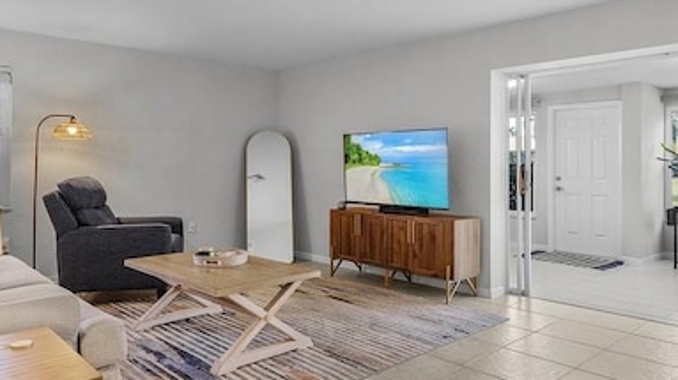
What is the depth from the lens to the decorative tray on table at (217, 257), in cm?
337.5
